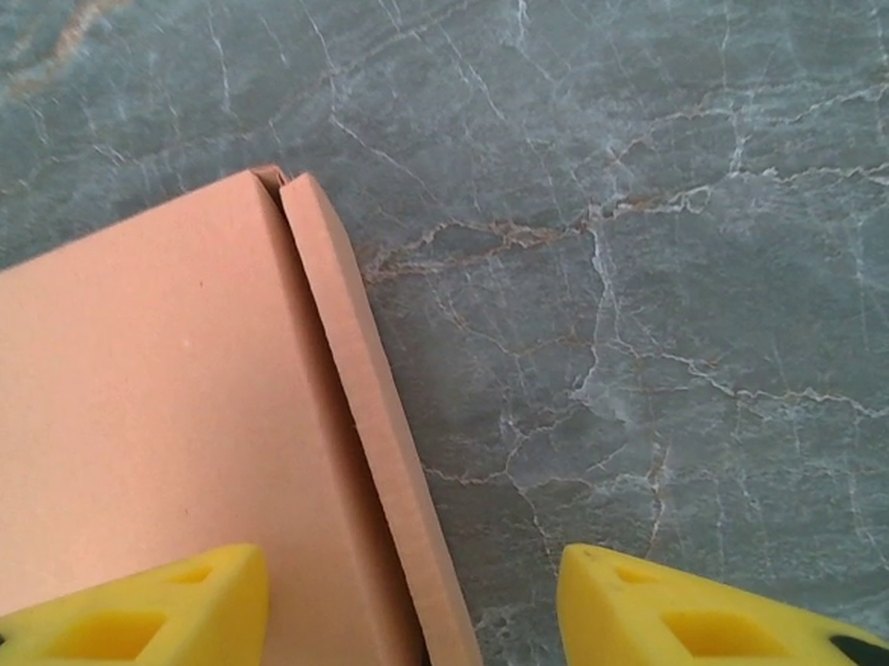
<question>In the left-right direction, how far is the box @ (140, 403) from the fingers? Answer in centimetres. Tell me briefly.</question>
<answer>Maybe 4.9cm left.</answer>
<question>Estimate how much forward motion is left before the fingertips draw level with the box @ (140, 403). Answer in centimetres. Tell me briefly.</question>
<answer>2.3cm.</answer>
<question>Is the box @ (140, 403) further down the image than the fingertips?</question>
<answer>No.</answer>
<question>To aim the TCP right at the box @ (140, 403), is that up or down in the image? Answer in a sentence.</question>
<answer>Go up.</answer>
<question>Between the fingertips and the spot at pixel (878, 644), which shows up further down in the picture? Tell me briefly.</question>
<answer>In the picture, the spot at pixel (878, 644) appears further down.</answer>
